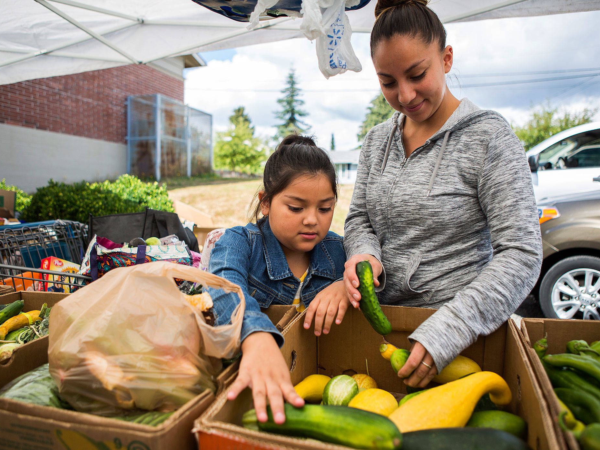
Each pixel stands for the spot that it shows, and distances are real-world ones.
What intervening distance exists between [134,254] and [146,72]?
558 inches

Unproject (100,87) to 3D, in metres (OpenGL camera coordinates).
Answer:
(-6.68, 4.61, -12.45)

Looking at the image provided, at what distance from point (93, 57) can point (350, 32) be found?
407 cm

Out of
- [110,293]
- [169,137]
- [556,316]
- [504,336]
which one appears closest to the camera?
[110,293]

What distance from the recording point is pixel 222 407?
0.91 meters

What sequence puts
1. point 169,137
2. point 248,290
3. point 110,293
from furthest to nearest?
point 169,137 > point 248,290 > point 110,293

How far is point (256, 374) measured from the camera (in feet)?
3.31

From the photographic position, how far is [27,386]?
1.17 m

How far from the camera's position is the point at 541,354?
3.76ft

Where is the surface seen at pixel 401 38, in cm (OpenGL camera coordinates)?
(39, 72, -140)

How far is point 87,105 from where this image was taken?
12010 mm

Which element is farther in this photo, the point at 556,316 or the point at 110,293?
the point at 556,316

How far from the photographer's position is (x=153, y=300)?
1112 mm

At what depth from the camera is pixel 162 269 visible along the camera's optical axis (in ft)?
3.76

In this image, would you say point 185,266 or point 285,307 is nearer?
point 185,266

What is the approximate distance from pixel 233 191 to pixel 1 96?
8849 millimetres

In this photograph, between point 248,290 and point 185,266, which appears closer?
point 185,266

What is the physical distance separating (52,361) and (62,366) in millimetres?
57

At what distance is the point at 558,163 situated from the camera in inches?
239

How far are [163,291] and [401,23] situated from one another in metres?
1.31

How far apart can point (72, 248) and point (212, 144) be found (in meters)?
15.4

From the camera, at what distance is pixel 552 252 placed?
427cm

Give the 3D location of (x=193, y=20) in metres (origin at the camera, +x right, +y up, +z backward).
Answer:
(-1.16, 2.23, -4.04)
